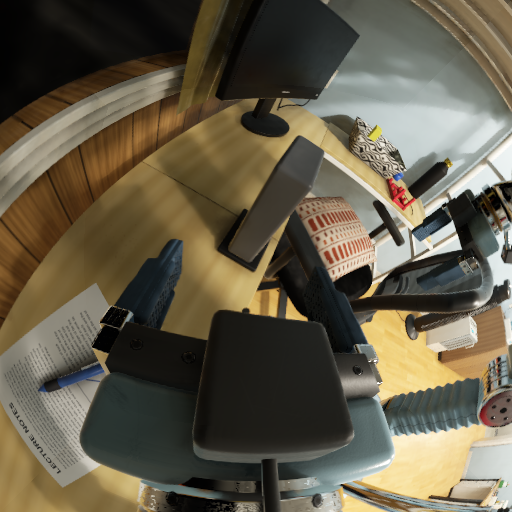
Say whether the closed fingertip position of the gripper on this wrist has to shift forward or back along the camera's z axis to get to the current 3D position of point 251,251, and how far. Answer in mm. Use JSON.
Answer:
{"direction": "forward", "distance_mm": 174}

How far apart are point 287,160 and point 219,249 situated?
193 millimetres

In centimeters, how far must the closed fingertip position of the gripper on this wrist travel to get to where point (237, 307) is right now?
19.2

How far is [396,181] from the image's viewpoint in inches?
34.90

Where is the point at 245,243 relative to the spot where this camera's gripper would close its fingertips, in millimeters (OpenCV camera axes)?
(-9, -28, 164)

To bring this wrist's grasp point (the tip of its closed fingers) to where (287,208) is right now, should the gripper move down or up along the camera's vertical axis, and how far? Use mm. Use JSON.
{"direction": "up", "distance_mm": 63}

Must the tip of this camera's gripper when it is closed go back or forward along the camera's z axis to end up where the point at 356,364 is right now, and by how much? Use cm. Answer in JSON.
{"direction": "back", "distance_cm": 8.7}

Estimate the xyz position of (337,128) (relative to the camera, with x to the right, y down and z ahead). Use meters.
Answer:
(0.393, -0.614, 0.882)

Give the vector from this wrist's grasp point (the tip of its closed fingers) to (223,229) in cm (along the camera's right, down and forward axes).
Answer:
(-5.2, -5.7, 23.1)

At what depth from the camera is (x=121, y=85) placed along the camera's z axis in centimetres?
26.4

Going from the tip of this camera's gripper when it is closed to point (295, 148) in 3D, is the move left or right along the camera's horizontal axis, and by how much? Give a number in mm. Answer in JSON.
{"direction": "right", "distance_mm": 52}

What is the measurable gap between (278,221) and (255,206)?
1.30 inches

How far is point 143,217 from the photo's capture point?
339 millimetres

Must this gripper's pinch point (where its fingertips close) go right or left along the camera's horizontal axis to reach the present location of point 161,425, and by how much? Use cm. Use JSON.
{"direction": "left", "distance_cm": 1.7}

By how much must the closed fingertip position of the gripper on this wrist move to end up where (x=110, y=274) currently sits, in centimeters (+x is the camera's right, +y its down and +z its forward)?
(-21.3, 1.8, 12.1)

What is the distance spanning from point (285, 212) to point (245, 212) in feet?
0.574

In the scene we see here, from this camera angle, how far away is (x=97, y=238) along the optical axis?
291mm

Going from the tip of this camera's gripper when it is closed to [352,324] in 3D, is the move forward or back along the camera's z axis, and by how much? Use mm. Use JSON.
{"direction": "back", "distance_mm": 52}

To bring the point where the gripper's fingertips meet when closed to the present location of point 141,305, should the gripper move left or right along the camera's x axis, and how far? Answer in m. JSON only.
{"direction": "left", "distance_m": 0.044}

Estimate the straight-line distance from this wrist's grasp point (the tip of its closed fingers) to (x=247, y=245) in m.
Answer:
0.168
